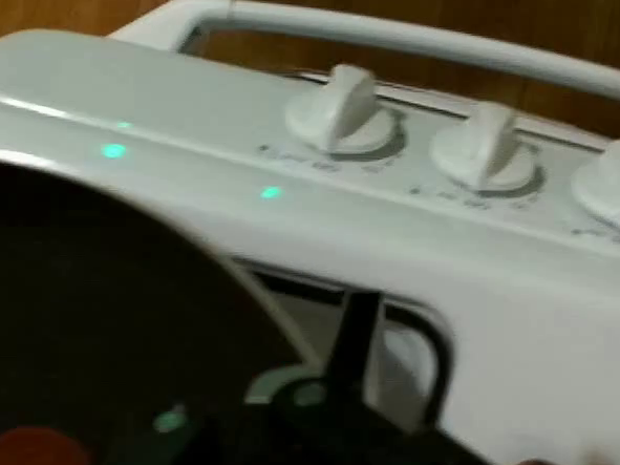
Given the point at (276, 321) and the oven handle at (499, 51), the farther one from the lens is the oven handle at (499, 51).
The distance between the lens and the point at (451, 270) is 31.1 cm.
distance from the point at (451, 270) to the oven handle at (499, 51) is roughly 17.3 cm
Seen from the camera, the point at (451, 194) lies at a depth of 34.3 cm.
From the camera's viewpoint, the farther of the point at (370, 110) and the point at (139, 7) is the point at (139, 7).
